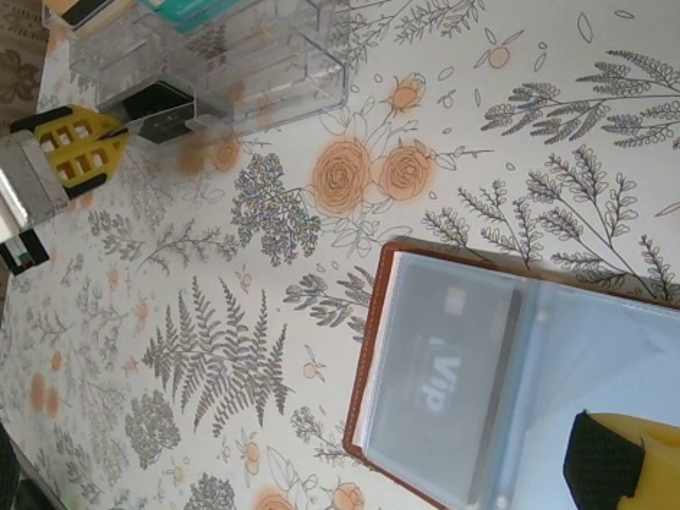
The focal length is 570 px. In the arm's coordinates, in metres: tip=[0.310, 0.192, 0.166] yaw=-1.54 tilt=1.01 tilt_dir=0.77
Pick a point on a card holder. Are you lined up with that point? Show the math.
Card holder: at (542, 376)
Spot straight below the gripper: (599, 398)
Gap right in the image ≈ -0.019 m
Gap up in the image ≈ 0.008 m
Image right, in the arm's axes = (cos(yaw), sin(yaw)) = (cos(-1.54), sin(-1.54)) = (0.031, -1.000)
Image up, in the arm's axes = (-sin(yaw), cos(yaw)) = (1.000, 0.031)
Move = gap right × image right + gap up × image up = -0.019 × (0.031, -1.000) + 0.008 × (1.000, 0.031) = (0.007, 0.019) m
New position = tip + move = (0.310, 0.192) + (0.007, 0.019) = (0.317, 0.211) m
Distance to move = √(0.007² + 0.019²) = 0.02025 m
Lined up (within 0.02 m)? 0.02025 ≥ 0.02, so no
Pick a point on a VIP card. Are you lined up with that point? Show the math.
VIP card: at (448, 367)
Spot straight below the gripper: (599, 398)
Gap right in the image ≈ -0.057 m
Gap up in the image ≈ 0.012 m
Image right, in the arm's axes = (cos(yaw), sin(yaw)) = (cos(-1.54), sin(-1.54)) = (0.031, -1.000)
Image up, in the arm's axes = (-sin(yaw), cos(yaw)) = (1.000, 0.031)
Move = gap right × image right + gap up × image up = -0.057 × (0.031, -1.000) + 0.012 × (1.000, 0.031) = (0.010, 0.057) m
New position = tip + move = (0.310, 0.192) + (0.010, 0.057) = (0.320, 0.249) m
Distance to move = √(0.010² + 0.057²) = 0.058 m
Lined up (within 0.02 m)? 0.058 ≥ 0.02, so no
